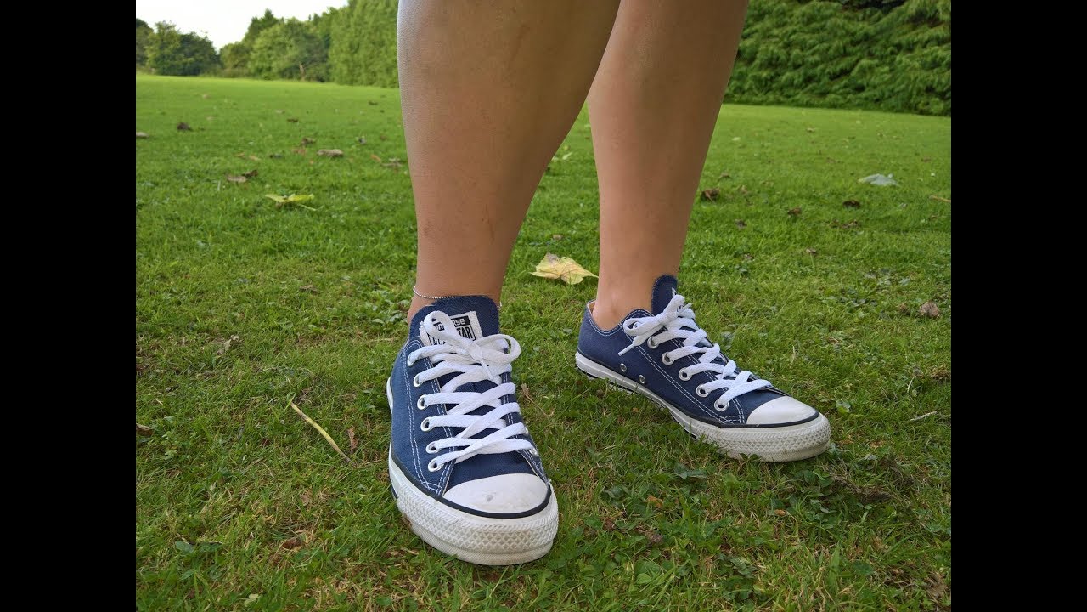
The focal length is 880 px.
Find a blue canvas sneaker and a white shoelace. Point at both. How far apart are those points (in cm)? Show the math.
Blue canvas sneaker: at (466, 439), depth ≈ 55.9 cm
White shoelace: at (469, 401), depth ≈ 57.2 cm
Gap in the image plane ≈ 2.3 cm
Depth gap = 57.2 − 55.9 = 1.3 cm
Distance = √(gap in the image plane² + depth gap²) = √(2.3² + 1.3²) = 2.6 cm
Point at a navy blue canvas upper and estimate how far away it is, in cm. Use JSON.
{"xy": [667, 372], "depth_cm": 68.3}
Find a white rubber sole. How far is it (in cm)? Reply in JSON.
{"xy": [730, 438], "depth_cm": 63.6}
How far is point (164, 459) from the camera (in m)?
0.595
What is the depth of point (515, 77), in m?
0.532
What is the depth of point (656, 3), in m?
0.658
